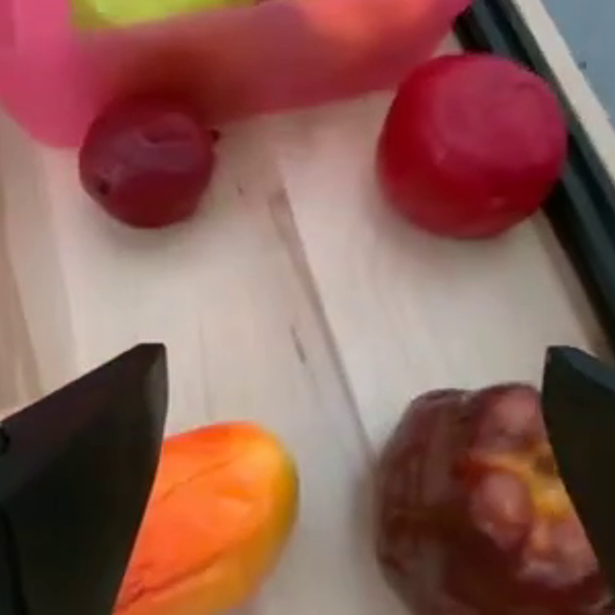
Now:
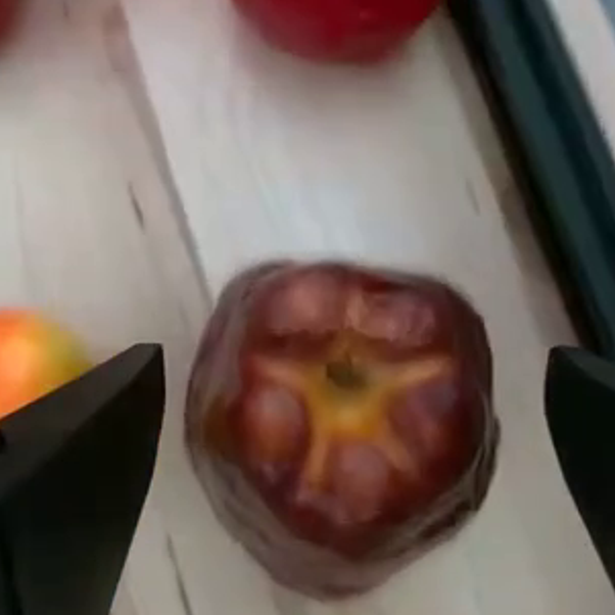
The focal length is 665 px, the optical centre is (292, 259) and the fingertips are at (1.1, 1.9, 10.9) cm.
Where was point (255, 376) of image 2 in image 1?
[483, 466]
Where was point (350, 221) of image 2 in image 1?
[475, 366]
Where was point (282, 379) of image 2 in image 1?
[507, 468]
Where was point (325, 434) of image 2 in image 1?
[543, 511]
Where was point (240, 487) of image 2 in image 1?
[455, 567]
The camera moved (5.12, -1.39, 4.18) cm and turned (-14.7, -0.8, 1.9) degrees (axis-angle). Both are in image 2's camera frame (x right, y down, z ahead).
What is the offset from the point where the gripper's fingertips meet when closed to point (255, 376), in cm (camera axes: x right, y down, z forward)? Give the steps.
In image 1: (483, 466)
Lens distortion: small
Corrected for the turn = (483, 466) rotated by (14.7, 0.8, -1.9) degrees = (488, 283)
Shift in x = 488 - 255 = 233 px
Pixels from centre = 488 - 292 = 196 px
Depth = (focal length * move right - pixels from centre * move ahead) / shift = (665 * 5.12 - 196 * 4.18) / 233 = (3404.8 - 819.28) / 233 = 2585.52 / 233 = 11.1 cm
Right of the camera = (x - centre x) * depth / focal length = (255 - 292) * 11.1 / 665 = -0.6 cm
Down from the camera = (y - centre y) * depth / focal length = (376 - 259) * 11.1 / 665 = 2.0 cm
From the fingertips = (right, down, depth) - fingertips = (-0.6, 2.0, 11.1) - (1.1, 1.9, 10.9) = (-1.7, 0.1, 0.2) cm
Would closing now pinch that exact spot? yes
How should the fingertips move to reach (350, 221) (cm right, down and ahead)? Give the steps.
In image 1: (475, 366)
Lens distortion: small
Corrected for the turn = (475, 366) rotated by (14.7, 0.8, -1.9) degrees = (484, 188)
Shift in x = 484 - 350 = 134 px
Pixels from centre = 484 - 292 = 192 px
Depth = (focal length * move right - pixels from centre * move ahead) / shift = (665 * 5.12 - 192 * 4.18) / 134 = (3404.8 - 802.56) / 134 = 2602.24 / 134 = 19.4 cm
Right of the camera = (x - centre x) * depth / focal length = (350 - 292) * 19.4 / 665 = 1.7 cm
Down from the camera = (y - centre y) * depth / focal length = (221 - 259) * 19.4 / 665 = -1.1 cm
From the fingertips = (right, down, depth) - fingertips = (1.7, -1.1, 19.4) - (1.1, 1.9, 10.9) = (0.6, -3.0, 8.5) cm
Would closing now pinch that exact spot? no
